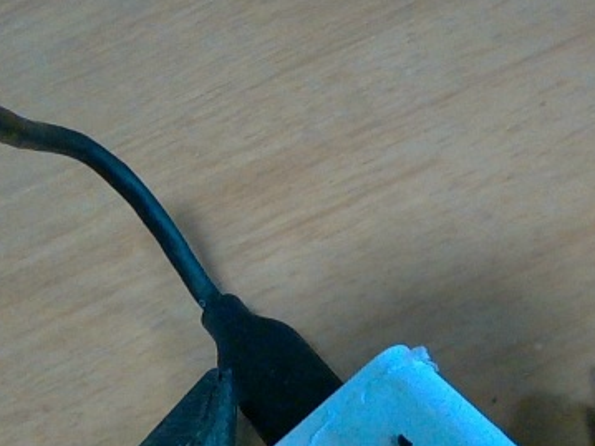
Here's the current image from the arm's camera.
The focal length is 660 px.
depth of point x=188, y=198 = 6.0 in
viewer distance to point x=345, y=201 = 5.5 in
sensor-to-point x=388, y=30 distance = 6.7 in
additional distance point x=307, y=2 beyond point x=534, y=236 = 2.6 in
